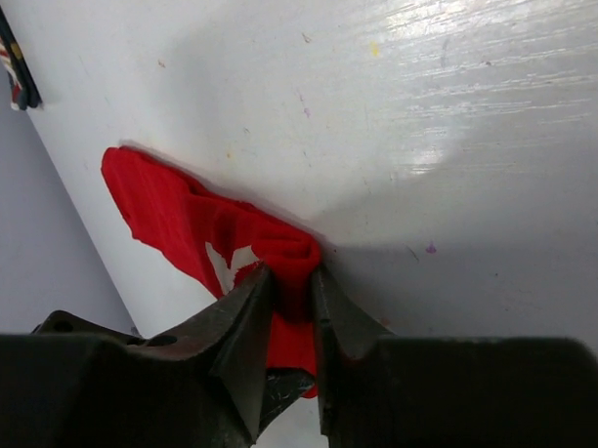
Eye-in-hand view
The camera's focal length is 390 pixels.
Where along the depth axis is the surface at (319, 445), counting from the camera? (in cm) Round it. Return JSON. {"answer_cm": 24}
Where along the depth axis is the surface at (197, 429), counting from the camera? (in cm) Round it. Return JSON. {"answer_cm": 6}
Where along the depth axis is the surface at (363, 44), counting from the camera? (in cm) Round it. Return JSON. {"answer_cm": 9}
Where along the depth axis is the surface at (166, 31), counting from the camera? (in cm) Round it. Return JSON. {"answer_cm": 16}
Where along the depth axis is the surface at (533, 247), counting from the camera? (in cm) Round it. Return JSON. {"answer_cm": 8}
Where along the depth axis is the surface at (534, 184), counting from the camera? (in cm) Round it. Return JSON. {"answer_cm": 8}
